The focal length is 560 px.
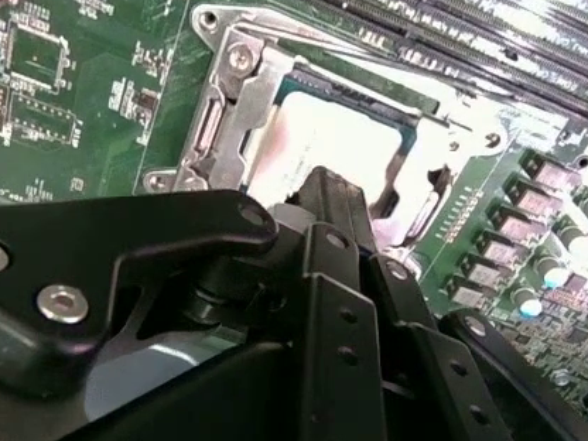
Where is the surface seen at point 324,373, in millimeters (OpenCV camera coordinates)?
(4, 21, 78)

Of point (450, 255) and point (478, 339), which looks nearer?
point (478, 339)

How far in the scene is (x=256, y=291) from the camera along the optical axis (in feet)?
0.373

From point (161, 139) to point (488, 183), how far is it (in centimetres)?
10.9

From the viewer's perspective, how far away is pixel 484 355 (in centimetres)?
11.4

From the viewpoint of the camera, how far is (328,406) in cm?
7.2

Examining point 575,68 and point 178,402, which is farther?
point 575,68

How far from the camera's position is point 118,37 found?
0.167 m

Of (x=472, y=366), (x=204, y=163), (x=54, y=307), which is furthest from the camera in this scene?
(x=204, y=163)

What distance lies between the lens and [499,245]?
0.191m

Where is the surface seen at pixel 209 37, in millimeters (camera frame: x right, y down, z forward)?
(-25, -53, 165)

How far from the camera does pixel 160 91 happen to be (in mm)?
174

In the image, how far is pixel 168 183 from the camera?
0.189 meters

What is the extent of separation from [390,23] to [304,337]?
10.9 centimetres

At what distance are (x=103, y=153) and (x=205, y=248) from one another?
0.325ft

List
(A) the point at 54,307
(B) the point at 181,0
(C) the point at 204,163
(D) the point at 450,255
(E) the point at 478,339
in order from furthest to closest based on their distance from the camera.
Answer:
(D) the point at 450,255 → (C) the point at 204,163 → (B) the point at 181,0 → (E) the point at 478,339 → (A) the point at 54,307

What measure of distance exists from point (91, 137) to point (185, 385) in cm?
12.9

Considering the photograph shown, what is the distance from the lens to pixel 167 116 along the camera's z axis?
179 millimetres

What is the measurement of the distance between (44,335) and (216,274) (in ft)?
0.146

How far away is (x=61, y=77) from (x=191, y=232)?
0.101 meters

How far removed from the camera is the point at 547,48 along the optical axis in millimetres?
164

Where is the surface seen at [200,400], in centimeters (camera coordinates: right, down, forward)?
(-1.3, 2.4, 7.4)
